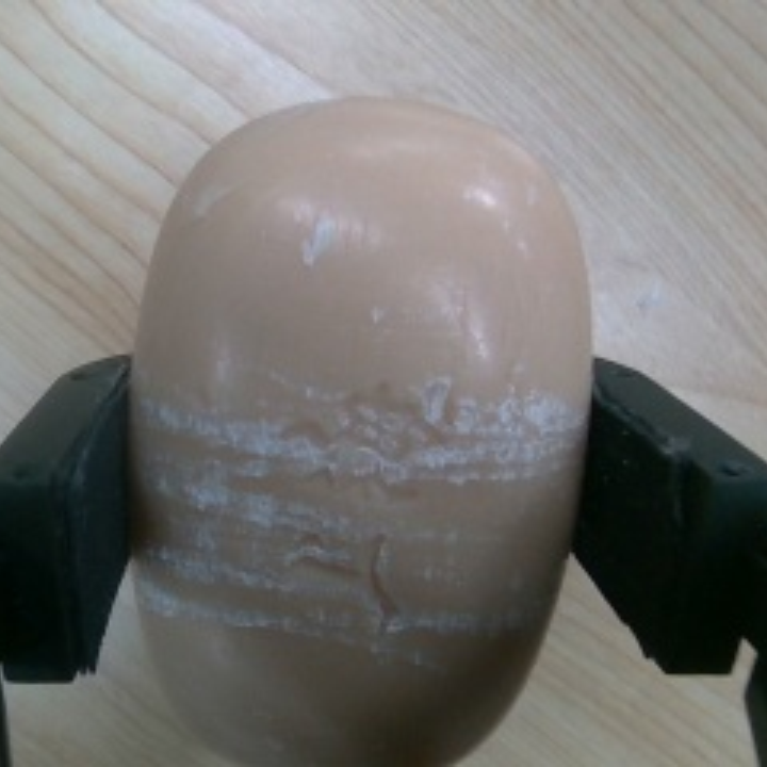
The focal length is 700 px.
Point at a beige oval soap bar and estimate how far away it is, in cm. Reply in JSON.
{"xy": [359, 356], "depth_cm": 7.5}
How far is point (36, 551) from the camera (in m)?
0.070
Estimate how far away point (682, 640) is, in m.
0.075
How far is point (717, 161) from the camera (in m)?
0.141
